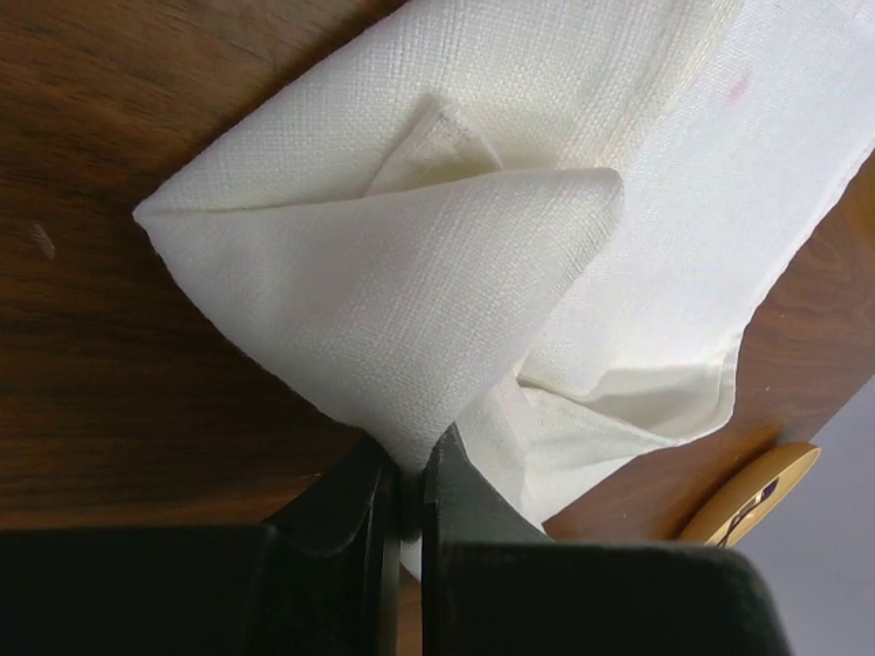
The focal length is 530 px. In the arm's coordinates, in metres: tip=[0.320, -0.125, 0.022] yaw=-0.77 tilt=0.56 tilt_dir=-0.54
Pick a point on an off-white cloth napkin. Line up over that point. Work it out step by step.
Off-white cloth napkin: pixel (412, 235)
Spot straight below the gripper: (397, 394)
Offset right in the picture ≈ -0.005 m (as if seen from straight overhead; perspective puts the point's pixel right of the landing spot)
Offset up in the picture ≈ 0.066 m
Picture right, in the arm's axes = (cos(yaw), sin(yaw)) = (cos(-0.77), sin(-0.77)) = (0.718, -0.696)
Picture up, in the arm's axes = (-sin(yaw), cos(yaw)) = (0.696, 0.718)
Move = offset right × picture right + offset up × picture up = -0.005 × (0.718, -0.696) + 0.066 × (0.696, 0.718) = (0.042, 0.051) m
New position = tip + move = (0.320, -0.125) + (0.042, 0.051) = (0.362, -0.074) m
Distance to move = √(0.042² + 0.051²) = 0.066 m
Lined up before the move (within 0.02 m)? 0.066 ≥ 0.02, so no
